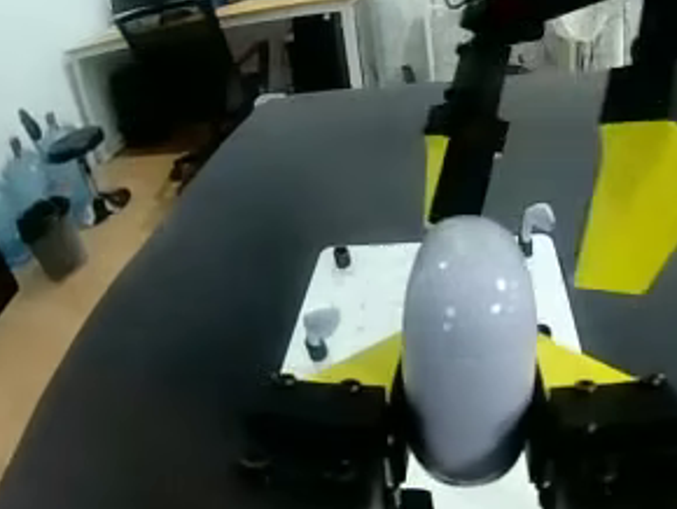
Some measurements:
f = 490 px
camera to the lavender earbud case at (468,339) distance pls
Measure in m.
0.074 meters, roughly.
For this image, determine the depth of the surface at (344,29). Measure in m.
Roughly 2.093 meters.
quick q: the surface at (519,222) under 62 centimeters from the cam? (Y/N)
Y
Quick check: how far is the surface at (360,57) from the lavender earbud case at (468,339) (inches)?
Just about 94.1 inches.
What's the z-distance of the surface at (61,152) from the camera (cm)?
Maybe 199.9 centimeters.
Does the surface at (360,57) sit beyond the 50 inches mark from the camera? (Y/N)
Y
